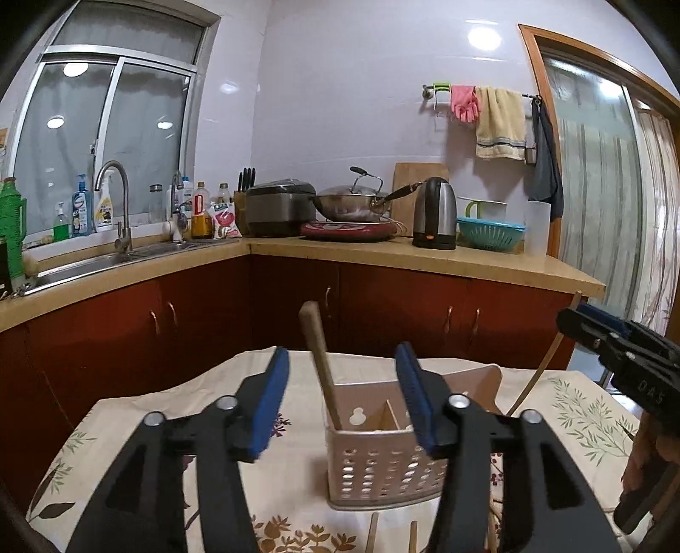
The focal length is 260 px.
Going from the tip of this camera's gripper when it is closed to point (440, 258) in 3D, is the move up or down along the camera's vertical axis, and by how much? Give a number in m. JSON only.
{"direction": "up", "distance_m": 0.105}

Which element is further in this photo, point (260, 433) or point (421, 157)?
point (421, 157)

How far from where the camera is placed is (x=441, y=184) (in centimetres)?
72.1

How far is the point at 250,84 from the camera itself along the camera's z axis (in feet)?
4.191

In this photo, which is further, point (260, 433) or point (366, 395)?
point (366, 395)

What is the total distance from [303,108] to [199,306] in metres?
1.236

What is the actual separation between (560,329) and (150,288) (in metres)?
0.775

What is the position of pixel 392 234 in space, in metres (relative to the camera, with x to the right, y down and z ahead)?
(0.208, -0.212, 1.038)

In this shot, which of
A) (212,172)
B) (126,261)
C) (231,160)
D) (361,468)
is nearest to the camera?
(361,468)

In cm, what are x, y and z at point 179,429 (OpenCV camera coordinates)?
(-5.3, 4.7, 6.4)

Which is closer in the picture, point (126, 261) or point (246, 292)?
point (126, 261)

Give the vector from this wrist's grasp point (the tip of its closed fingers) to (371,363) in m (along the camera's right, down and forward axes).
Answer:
(0.063, 0.130, 0.409)

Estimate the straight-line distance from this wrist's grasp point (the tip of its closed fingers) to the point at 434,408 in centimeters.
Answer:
6.3

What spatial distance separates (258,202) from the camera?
3.188 ft

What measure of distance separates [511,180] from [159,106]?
1896 millimetres

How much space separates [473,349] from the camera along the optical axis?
2.080 feet

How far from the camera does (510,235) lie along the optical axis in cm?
75.6

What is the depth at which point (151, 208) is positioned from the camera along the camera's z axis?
102.2cm

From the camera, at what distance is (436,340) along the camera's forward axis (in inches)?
26.49

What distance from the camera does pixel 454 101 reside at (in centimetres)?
82.2

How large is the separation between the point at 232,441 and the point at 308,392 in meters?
0.394

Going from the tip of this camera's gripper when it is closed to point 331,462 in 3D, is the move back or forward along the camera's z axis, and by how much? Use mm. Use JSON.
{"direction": "forward", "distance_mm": 54}

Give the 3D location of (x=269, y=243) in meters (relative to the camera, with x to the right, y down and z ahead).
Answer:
(-0.252, -0.150, 0.878)

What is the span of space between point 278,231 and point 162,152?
0.925 m

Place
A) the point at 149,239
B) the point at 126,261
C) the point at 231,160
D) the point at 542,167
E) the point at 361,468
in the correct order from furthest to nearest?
the point at 231,160 → the point at 149,239 → the point at 542,167 → the point at 126,261 → the point at 361,468

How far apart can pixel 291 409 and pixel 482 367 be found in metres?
0.294

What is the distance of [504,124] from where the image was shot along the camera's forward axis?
2.528 feet
